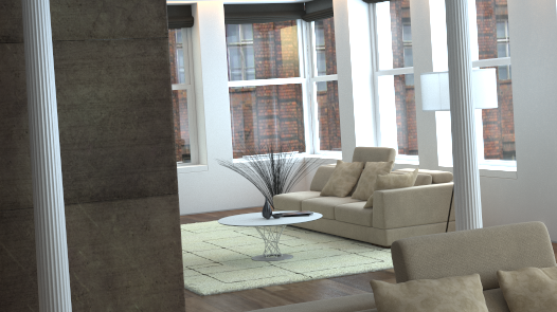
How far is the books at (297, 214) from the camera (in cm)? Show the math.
Endpoints: (275, 214), (313, 214)
True size ≈ 37.9 cm
Size in pixels = 313 - 275 = 38 px
Focal length ≈ 940 px
Distance from the camera = focal length * true size / size in pixels = 940 * 37.9 / 38 = 937.5 cm
